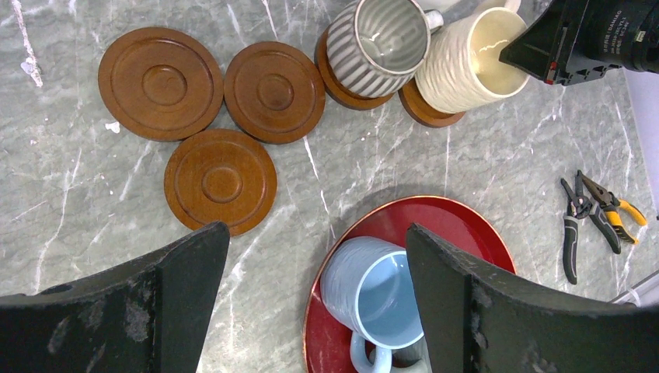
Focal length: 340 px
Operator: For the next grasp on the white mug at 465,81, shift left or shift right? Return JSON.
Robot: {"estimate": "right"}
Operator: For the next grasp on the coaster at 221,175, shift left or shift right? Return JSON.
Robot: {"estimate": "left"}
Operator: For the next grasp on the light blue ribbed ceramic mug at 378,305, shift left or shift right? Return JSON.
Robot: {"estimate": "right"}
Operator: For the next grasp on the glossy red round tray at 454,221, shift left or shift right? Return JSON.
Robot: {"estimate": "right"}
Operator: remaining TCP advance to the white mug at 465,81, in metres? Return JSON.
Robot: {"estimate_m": 0.217}
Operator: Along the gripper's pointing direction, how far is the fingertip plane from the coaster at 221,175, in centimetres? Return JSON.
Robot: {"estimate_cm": 14.3}
